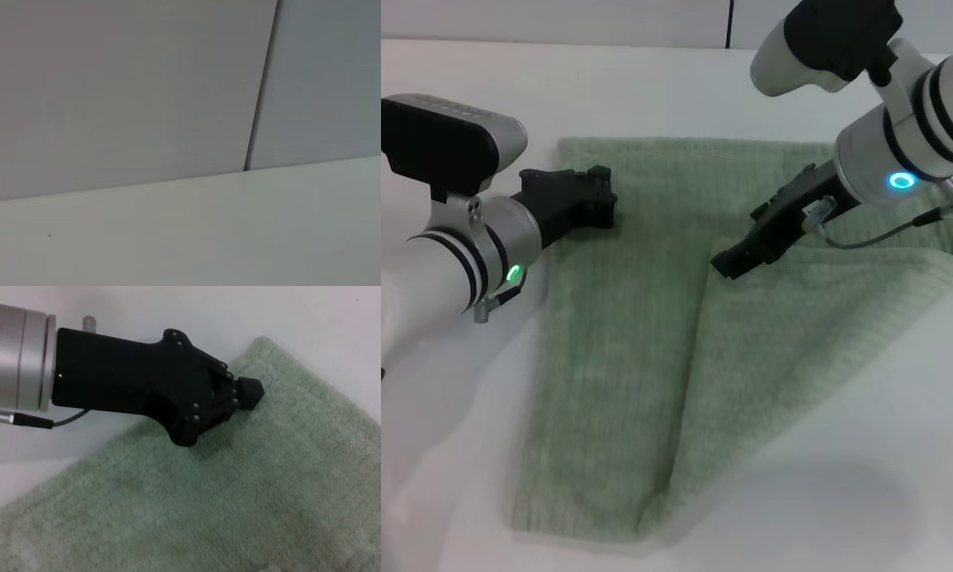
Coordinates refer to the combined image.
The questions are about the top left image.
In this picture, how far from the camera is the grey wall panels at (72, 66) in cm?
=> 31.6
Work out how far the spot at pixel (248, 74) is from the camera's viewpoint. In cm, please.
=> 37.0
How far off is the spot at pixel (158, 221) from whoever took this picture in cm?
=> 34.1
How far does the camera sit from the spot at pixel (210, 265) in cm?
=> 30.1
